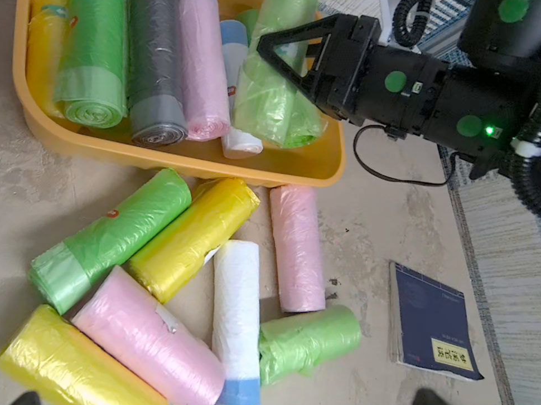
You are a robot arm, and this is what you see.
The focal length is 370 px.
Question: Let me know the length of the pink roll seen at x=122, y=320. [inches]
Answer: Roughly 5.0 inches.

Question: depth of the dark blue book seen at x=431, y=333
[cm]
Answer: Around 54.3 centimetres.

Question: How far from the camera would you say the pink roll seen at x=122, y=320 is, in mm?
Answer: 285 millimetres, roughly.

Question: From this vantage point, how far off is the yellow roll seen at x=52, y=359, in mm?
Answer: Roughly 259 millimetres from the viewpoint.

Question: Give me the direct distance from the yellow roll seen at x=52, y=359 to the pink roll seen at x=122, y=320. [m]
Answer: Just about 0.052 metres.

